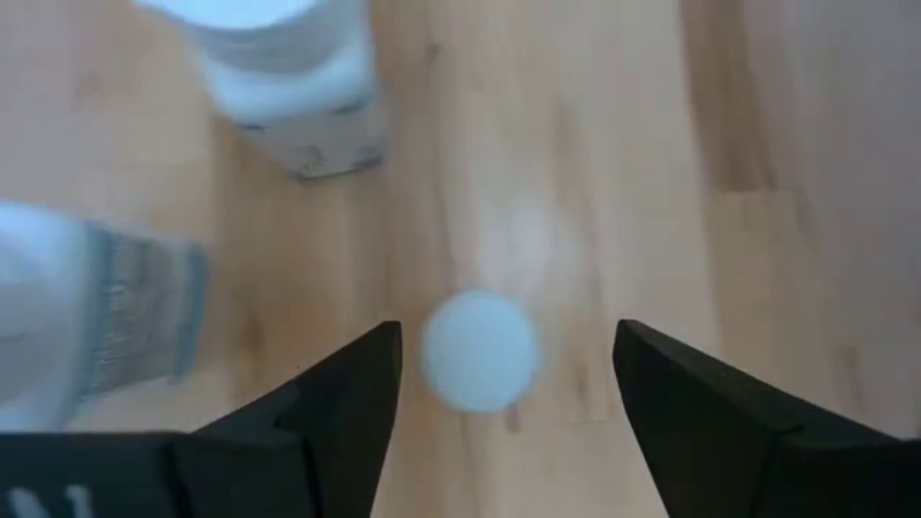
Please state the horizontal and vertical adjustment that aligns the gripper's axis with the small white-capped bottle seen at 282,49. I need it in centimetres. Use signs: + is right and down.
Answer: -5, -6
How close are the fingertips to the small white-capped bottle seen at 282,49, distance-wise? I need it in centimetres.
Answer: 8
